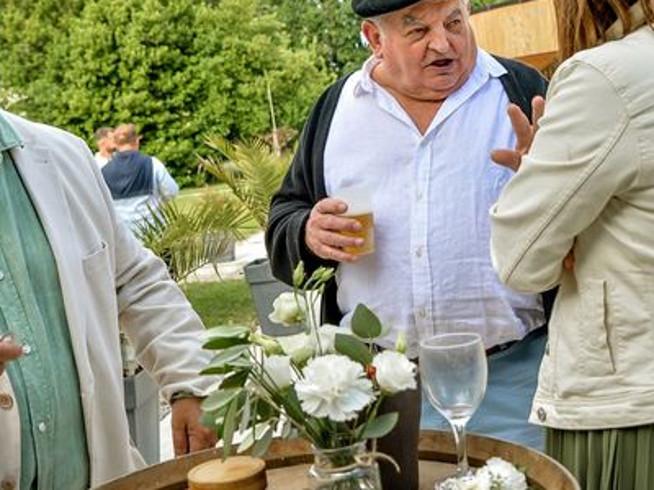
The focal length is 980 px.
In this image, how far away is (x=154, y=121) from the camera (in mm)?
30368

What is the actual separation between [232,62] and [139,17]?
3.14 m

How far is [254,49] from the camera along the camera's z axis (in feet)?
102

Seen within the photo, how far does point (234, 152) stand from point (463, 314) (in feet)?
16.2

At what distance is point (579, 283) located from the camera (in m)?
1.83

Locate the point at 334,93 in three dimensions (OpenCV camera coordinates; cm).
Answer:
(2, -43, 282)

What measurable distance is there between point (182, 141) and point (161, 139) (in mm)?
663

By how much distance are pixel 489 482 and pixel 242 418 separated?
376 millimetres

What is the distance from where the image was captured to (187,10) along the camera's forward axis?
30319 millimetres

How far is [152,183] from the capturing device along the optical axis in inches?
353

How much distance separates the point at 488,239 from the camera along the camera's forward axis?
2.45 metres

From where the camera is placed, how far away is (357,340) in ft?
4.76

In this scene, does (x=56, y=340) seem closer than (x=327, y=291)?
Yes

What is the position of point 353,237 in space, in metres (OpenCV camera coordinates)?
(0.07, -0.02, 2.39)

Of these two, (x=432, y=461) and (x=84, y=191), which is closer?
(x=432, y=461)

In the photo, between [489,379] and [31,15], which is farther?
[31,15]

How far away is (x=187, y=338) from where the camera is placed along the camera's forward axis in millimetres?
2279

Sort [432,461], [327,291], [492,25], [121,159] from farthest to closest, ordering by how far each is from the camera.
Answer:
[492,25], [121,159], [327,291], [432,461]

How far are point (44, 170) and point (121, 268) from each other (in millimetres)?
318

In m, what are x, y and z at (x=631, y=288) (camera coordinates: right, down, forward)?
(0.54, 0.08, 1.76)

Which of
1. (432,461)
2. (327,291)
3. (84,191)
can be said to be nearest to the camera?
(432,461)

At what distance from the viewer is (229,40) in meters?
30.7

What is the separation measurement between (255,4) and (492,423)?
3390 cm
